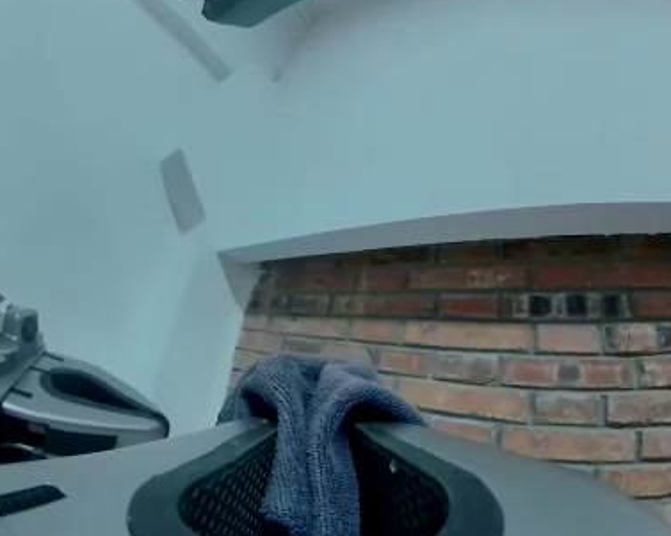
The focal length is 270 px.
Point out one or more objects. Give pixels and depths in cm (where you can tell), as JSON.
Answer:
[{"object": "brick wall", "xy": [590, 332]}, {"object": "cloth", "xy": [307, 510], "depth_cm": 7.1}]

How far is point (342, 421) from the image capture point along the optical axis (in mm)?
89

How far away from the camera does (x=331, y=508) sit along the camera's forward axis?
72mm

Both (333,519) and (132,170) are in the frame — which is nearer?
(333,519)

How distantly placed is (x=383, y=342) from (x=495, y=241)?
0.27 meters

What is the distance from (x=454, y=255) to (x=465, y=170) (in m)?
0.15

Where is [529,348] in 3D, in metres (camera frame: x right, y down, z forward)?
(0.294, 0.116, 0.352)

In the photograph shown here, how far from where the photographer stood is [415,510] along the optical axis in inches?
2.37

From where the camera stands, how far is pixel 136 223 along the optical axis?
609mm

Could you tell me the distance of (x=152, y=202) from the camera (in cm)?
65.0

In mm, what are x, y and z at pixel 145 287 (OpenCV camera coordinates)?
(-496, 46, 603)

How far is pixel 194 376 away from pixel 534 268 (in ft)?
2.71

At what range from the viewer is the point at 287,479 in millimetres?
76

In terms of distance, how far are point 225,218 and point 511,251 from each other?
0.64 meters

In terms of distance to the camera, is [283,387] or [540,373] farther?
[540,373]

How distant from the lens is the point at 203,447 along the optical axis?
0.217ft

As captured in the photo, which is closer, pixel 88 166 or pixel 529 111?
pixel 529 111

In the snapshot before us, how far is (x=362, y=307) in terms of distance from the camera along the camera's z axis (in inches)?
20.16
